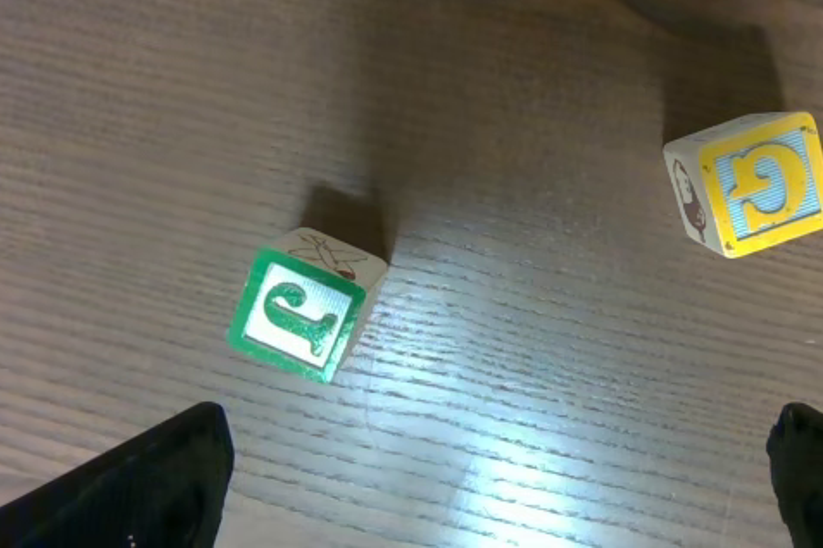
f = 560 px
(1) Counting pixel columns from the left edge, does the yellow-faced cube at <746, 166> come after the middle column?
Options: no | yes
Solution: yes
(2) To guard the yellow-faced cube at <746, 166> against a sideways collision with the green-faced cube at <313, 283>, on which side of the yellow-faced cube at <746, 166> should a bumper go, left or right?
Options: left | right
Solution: left
